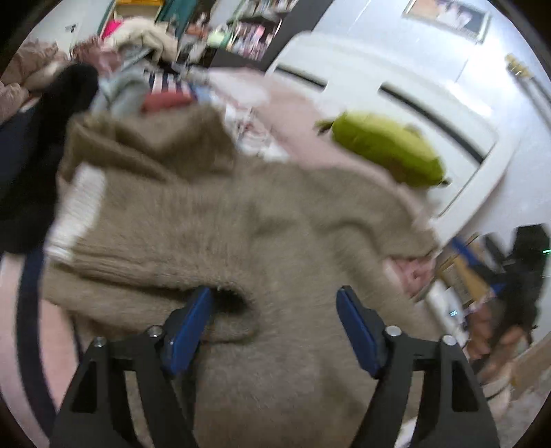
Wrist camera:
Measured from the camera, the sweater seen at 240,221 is 232mm away.
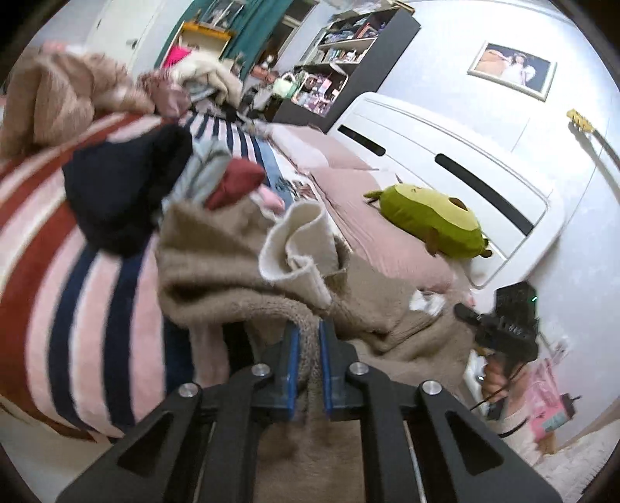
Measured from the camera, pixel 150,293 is 239mm away.
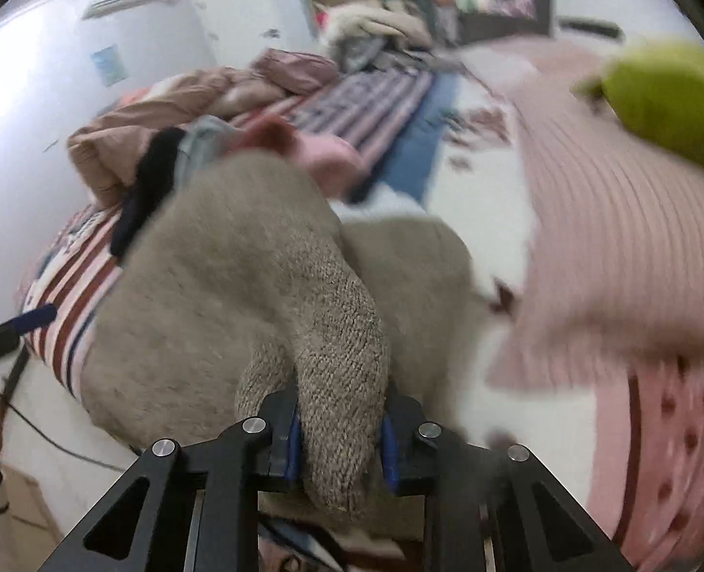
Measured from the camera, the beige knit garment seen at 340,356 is 90mm away.
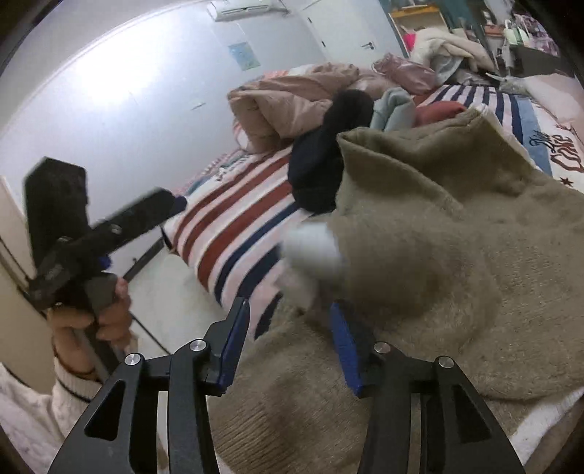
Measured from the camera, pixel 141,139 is 1643mm away.
